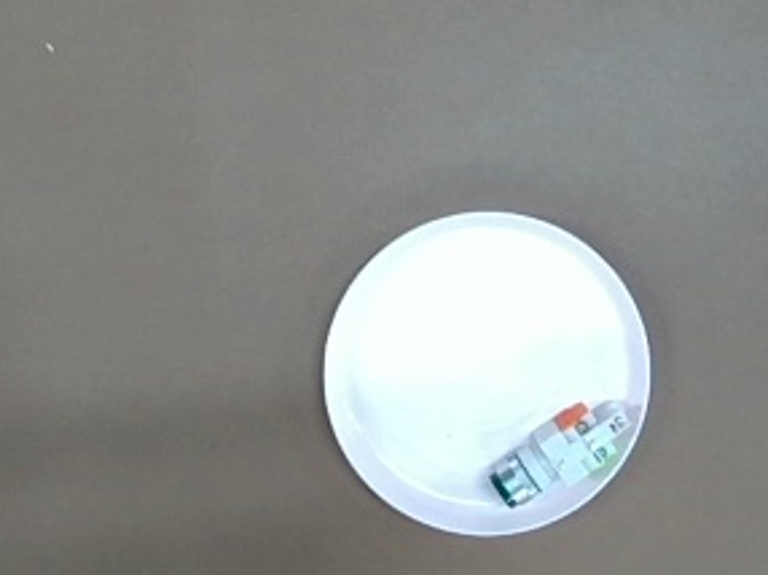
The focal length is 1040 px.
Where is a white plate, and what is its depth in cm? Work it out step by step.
Pixel: (487, 323)
Edge pixels: (487, 213), (487, 536)
Apparent span = 536 - 213 = 323 px
Physical span ≈ 18.5 cm
Depth = focal length * physical span / apparent span = 1040 * 18.5 / 323 = 59.6 cm
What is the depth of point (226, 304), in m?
0.61
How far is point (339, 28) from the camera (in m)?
0.59
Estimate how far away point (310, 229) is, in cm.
60.0
